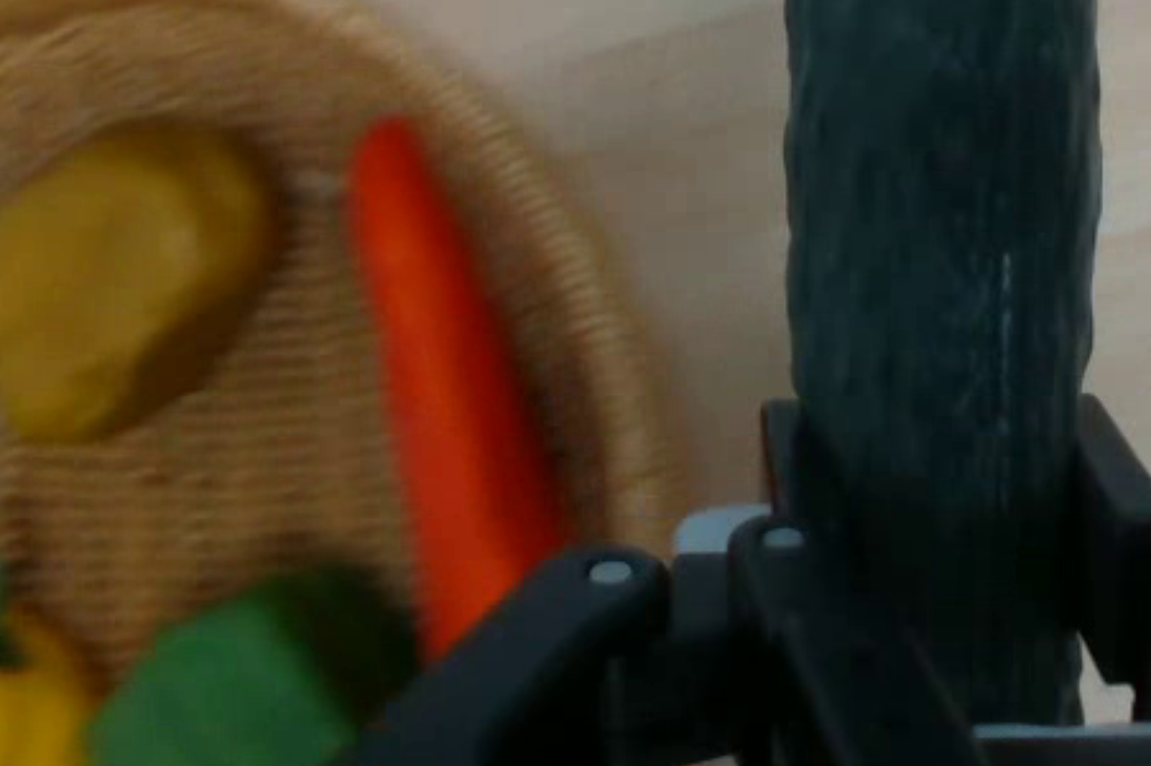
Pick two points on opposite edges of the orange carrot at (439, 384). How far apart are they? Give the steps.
True span ≈ 3.0 cm
Edge pixels: (387, 394), (520, 371)
Span in the image = √((520 − 387)² + (394 − 371)²) = 135 px
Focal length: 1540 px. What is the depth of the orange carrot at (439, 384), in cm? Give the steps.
Depth = focal length × true span ÷ span in the image = 1540 × 3.0 ÷ 135 = 34.2 cm
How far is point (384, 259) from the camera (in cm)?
35.7
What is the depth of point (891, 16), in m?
0.160
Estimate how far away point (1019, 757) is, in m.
0.117
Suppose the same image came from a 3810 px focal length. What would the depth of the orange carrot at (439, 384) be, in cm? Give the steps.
Depth = focal length × true span ÷ span in the image = 3810 × 3.0 ÷ 135 = 84.7 cm
